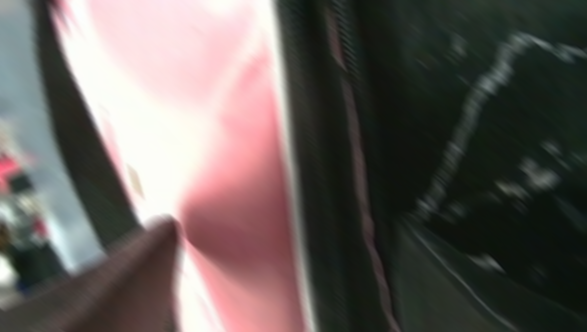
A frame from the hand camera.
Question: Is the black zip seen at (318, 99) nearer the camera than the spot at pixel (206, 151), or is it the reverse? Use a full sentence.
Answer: In the comparison between the black zip seen at (318, 99) and the spot at pixel (206, 151), the closer to the camera is the black zip seen at (318, 99).

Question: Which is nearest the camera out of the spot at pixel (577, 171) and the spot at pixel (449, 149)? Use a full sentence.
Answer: Of the two, the spot at pixel (577, 171) and the spot at pixel (449, 149), the one nearest the camera is the spot at pixel (577, 171).

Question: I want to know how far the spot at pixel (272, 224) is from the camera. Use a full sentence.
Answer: The range from the camera to the spot at pixel (272, 224) is 5.5 inches.

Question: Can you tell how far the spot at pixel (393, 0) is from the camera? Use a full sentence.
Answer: The spot at pixel (393, 0) lies at roughly 4.9 inches from the camera.

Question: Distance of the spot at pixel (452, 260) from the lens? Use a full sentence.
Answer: In this image, the depth of the spot at pixel (452, 260) is roughly 4.3 inches.

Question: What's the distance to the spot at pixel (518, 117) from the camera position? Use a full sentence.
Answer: The image puts the spot at pixel (518, 117) at a depth of 4.3 inches.

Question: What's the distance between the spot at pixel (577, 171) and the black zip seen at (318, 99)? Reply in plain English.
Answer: Straight-line distance, the spot at pixel (577, 171) to the black zip seen at (318, 99): 2.1 inches.

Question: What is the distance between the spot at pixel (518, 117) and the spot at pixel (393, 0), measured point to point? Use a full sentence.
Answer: The spot at pixel (518, 117) and the spot at pixel (393, 0) are 1.5 inches apart.

